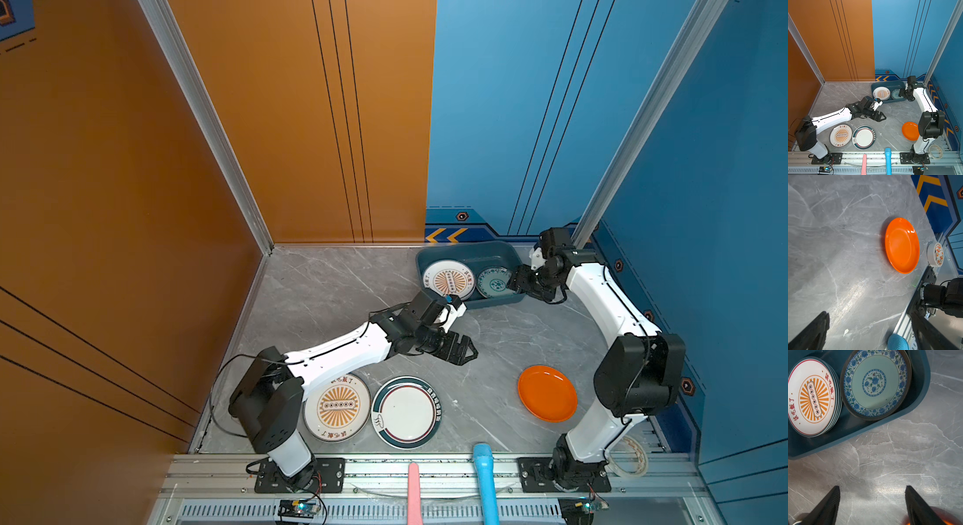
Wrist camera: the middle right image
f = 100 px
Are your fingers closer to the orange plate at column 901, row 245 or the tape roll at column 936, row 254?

The orange plate

